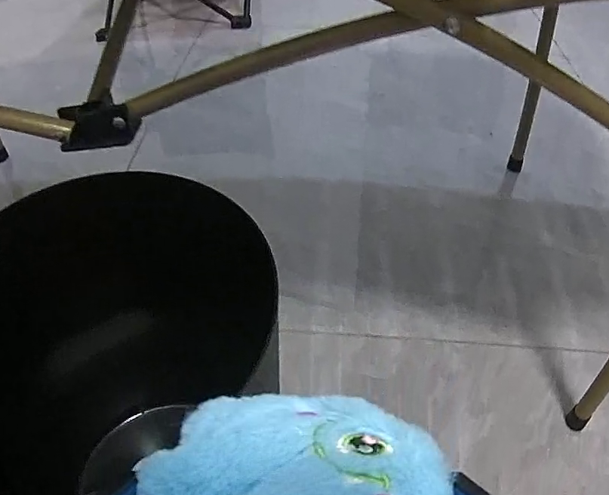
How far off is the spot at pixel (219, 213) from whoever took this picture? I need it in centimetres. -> 33.2 cm
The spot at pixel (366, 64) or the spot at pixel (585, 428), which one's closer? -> The spot at pixel (585, 428)
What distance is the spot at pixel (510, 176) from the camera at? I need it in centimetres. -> 80.4 cm
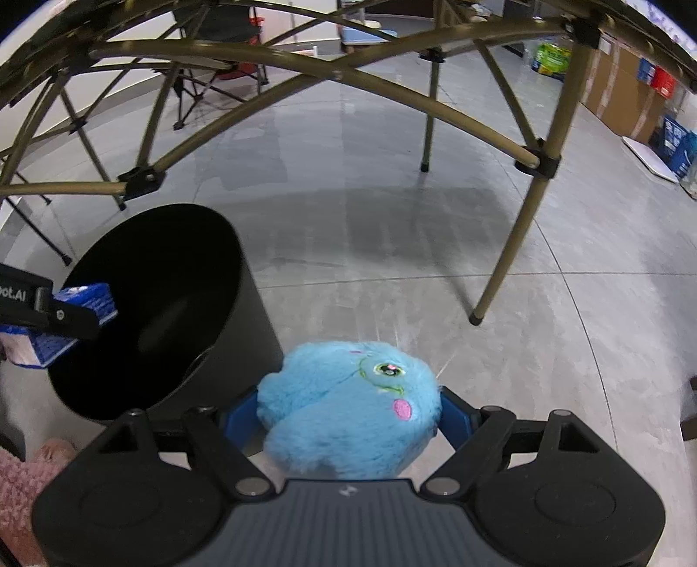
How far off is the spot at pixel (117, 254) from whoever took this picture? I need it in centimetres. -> 28.3 cm
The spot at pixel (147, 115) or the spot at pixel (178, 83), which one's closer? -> The spot at pixel (178, 83)
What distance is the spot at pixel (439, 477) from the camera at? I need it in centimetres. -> 6.1 cm
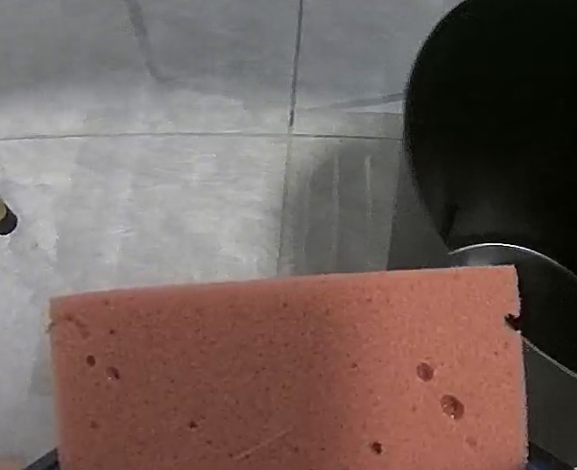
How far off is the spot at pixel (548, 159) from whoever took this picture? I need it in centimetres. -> 41.0 cm
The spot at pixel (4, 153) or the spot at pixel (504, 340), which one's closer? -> The spot at pixel (504, 340)
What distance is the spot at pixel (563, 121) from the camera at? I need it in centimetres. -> 37.2 cm
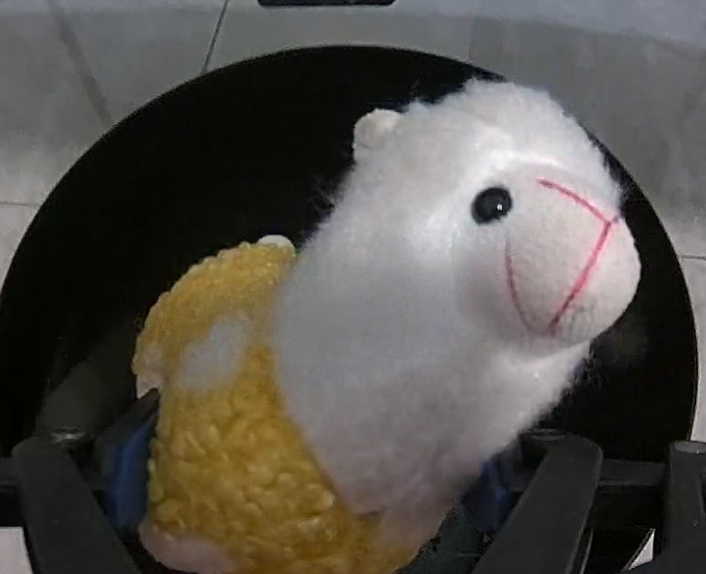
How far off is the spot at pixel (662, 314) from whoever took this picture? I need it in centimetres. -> 20.1 cm
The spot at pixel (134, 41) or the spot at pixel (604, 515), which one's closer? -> The spot at pixel (604, 515)
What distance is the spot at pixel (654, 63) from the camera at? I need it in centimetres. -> 60.7 cm
